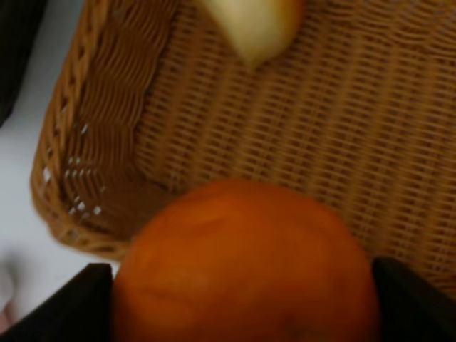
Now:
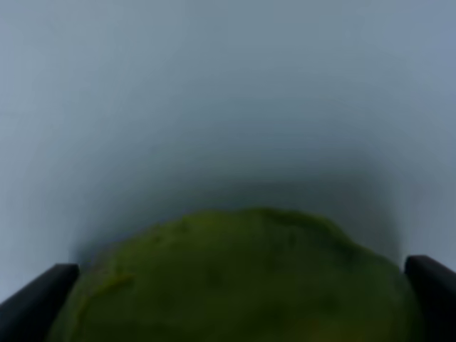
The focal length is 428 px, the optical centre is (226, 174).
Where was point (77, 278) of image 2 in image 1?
on the gripper
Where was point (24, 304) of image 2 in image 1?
on the gripper
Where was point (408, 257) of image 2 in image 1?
on the gripper
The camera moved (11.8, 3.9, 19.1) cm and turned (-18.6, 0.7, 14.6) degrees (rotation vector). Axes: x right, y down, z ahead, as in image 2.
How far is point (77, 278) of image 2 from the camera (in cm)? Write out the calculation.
Match in image 1: it moves with the camera, so can't triangulate
Estimated depth ~ 11.7 cm
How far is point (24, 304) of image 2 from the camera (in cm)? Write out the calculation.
Match in image 1: it moves with the camera, so can't triangulate
Estimated depth ~ 9.4 cm
